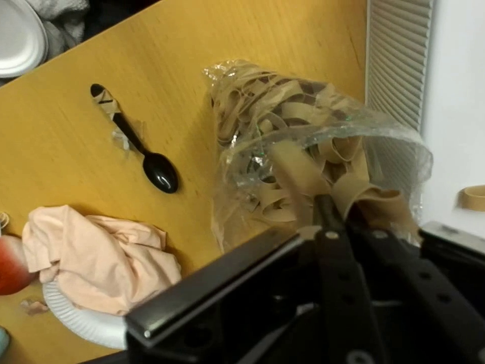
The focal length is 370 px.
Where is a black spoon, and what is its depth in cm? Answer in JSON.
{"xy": [130, 134], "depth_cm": 44.3}
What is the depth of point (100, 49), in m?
0.407
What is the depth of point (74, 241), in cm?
45.0
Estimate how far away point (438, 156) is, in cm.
29.0
